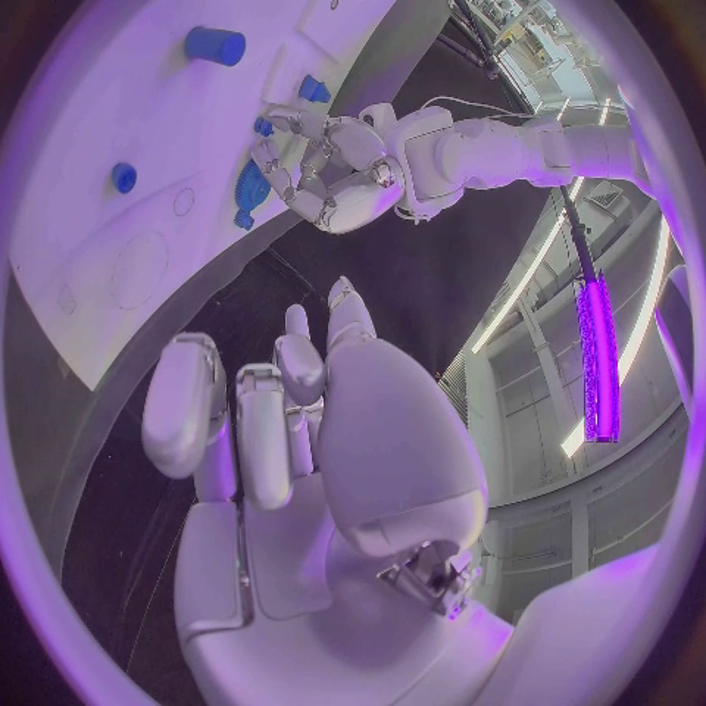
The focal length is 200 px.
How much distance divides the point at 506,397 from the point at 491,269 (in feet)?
7.234

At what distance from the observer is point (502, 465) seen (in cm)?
173.1

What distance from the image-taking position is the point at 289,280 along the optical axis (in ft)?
3.253

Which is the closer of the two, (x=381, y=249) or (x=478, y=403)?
(x=381, y=249)

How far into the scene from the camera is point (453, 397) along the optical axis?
5.079 feet

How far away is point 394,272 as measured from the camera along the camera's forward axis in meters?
0.980

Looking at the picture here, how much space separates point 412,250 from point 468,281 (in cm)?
35.6

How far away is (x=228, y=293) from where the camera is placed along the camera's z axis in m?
0.772

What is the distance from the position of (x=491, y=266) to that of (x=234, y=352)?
1316 millimetres

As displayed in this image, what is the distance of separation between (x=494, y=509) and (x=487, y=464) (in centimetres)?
41.0

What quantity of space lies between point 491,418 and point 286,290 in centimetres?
242.0

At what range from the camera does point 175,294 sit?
0.187m

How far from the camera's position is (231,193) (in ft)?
0.594

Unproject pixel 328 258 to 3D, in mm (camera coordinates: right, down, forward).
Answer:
(-88, -389, 978)

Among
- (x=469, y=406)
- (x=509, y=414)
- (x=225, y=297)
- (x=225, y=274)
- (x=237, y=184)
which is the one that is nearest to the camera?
(x=237, y=184)

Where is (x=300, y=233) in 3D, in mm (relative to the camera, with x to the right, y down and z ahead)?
(-223, -473, 904)

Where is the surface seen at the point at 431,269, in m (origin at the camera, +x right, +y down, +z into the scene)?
(0.447, -0.345, 0.948)

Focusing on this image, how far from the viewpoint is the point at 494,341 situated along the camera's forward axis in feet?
8.730

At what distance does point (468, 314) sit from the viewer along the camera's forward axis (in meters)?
1.038

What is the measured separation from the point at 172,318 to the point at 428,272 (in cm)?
104.8

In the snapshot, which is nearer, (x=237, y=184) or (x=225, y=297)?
(x=237, y=184)

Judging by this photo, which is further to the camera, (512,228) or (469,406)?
(469,406)

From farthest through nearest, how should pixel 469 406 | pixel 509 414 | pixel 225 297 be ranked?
pixel 509 414, pixel 469 406, pixel 225 297
